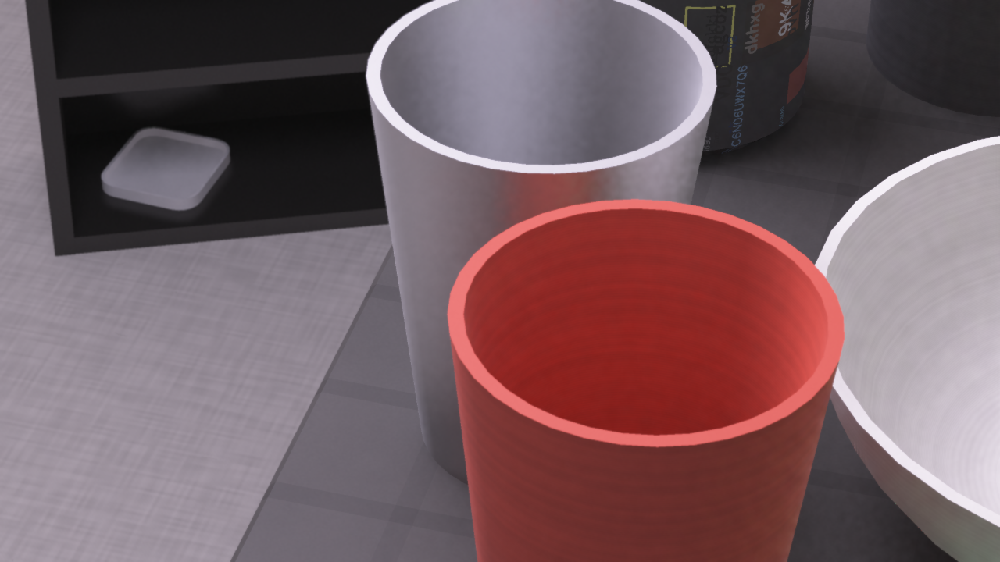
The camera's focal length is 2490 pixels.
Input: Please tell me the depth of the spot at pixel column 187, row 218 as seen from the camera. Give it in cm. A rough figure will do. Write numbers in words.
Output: two hundred twelve centimetres
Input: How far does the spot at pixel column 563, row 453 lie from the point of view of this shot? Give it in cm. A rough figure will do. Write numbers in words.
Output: forty-five centimetres
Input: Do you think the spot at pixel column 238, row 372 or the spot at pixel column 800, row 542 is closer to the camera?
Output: the spot at pixel column 800, row 542
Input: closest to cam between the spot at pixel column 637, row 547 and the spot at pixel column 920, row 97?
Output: the spot at pixel column 637, row 547
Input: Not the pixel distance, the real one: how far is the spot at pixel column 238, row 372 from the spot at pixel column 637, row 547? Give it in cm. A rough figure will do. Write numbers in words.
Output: one hundred fifty-five centimetres
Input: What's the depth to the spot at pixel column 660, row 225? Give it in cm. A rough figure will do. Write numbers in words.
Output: fifty centimetres
